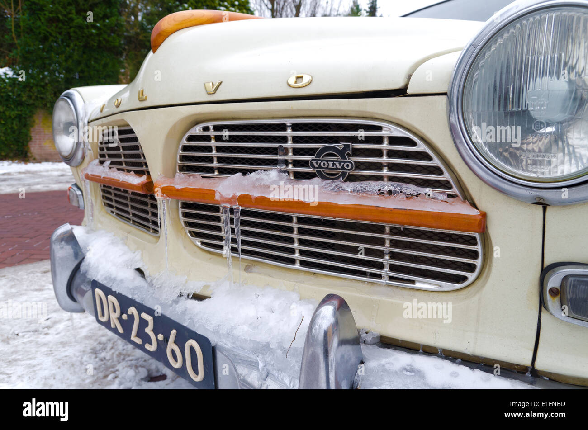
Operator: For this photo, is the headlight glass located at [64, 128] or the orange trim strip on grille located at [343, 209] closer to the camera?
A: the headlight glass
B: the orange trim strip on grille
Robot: B
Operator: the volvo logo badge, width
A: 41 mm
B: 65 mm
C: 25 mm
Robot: B
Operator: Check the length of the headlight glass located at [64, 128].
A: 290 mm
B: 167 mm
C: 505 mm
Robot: B
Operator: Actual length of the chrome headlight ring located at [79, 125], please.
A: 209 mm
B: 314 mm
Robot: A
